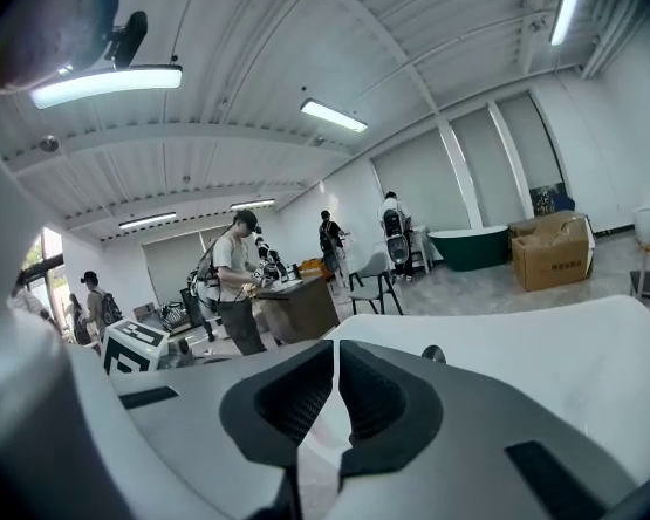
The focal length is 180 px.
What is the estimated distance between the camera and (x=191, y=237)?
178.31 inches

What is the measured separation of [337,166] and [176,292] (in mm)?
5532

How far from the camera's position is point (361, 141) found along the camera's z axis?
10.565 ft

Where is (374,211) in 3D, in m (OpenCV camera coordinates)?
(1.091, -1.086, 3.784)

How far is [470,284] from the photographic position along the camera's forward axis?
6.271ft

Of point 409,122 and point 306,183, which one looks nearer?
point 409,122

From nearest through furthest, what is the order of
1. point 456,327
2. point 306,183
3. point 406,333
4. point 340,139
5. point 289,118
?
1. point 456,327
2. point 406,333
3. point 289,118
4. point 340,139
5. point 306,183

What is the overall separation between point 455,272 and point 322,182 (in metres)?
3.83

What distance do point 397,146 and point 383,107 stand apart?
1047 mm

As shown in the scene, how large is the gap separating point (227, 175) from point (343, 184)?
2618 millimetres

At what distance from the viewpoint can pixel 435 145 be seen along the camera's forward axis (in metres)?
2.57

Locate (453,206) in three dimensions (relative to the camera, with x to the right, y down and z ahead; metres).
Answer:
(2.318, -0.960, 2.683)

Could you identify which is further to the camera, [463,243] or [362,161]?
[362,161]

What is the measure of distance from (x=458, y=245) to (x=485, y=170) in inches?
58.28

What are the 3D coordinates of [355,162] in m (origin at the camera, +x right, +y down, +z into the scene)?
(0.687, -2.265, 3.753)

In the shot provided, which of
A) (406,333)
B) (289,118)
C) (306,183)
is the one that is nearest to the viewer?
(406,333)

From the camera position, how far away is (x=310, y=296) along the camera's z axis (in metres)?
1.69

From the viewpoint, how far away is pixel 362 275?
82.73 inches

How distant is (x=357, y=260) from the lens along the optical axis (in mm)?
4444

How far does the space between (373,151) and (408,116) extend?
41.90 inches

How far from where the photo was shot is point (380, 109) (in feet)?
7.34

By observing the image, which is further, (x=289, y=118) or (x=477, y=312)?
(x=289, y=118)

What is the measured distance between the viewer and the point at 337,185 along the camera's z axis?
4281 mm
